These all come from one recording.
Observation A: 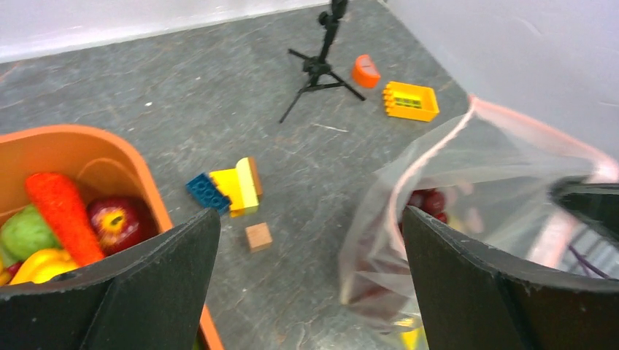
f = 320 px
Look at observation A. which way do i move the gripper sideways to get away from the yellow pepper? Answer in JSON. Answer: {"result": "right"}
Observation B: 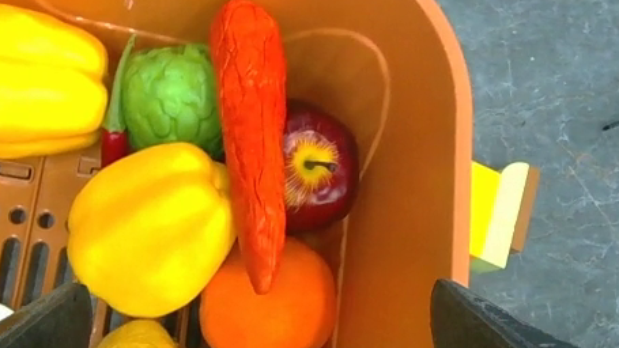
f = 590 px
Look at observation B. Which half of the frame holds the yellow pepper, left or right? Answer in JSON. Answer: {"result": "left"}
